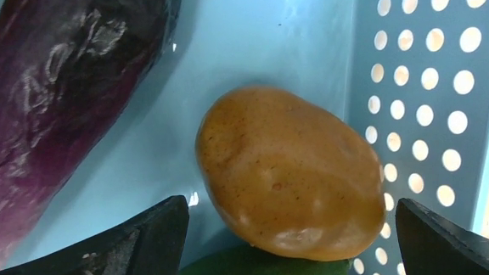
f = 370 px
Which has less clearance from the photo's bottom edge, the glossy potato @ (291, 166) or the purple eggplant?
The glossy potato
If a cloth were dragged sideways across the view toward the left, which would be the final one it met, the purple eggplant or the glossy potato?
The purple eggplant
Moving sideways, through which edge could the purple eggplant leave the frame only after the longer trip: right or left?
Right
